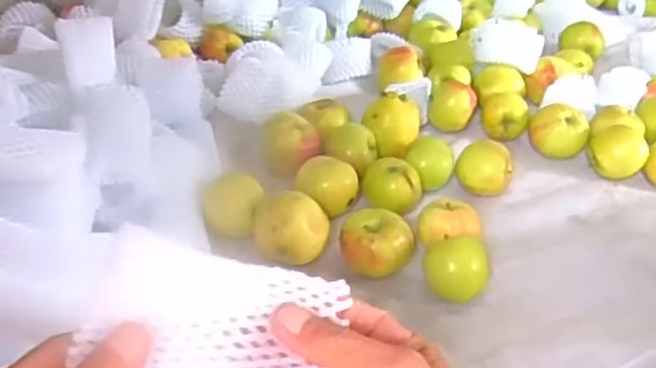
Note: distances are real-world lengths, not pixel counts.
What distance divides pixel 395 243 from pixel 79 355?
13.81 inches

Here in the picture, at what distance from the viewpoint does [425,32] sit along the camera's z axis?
99.3cm

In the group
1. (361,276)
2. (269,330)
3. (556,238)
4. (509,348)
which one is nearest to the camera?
(269,330)

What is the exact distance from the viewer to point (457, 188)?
0.74 metres

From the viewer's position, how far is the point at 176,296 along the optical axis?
1.036 ft

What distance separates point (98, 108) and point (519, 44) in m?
0.55

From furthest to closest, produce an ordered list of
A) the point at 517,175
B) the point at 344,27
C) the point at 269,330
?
1. the point at 344,27
2. the point at 517,175
3. the point at 269,330

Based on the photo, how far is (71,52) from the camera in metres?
0.67

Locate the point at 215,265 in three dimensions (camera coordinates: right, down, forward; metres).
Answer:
(-0.055, 0.040, 0.328)

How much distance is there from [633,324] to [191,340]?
455 mm

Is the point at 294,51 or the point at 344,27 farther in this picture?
the point at 344,27

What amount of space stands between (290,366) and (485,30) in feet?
2.20

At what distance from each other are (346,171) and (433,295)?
152 mm

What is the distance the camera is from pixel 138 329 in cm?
29.5

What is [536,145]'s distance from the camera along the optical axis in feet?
2.69

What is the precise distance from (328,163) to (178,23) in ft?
1.24

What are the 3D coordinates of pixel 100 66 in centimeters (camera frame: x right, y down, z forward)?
(-23.6, -12.2, 69.2)

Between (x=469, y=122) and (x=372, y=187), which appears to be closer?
(x=372, y=187)

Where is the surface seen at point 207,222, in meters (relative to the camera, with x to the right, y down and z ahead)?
(-0.111, 0.035, 0.615)

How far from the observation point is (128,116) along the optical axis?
64.8 cm

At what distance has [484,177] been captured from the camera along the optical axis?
72.3 centimetres

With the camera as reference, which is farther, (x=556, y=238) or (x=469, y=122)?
(x=469, y=122)

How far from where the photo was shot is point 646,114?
0.84m
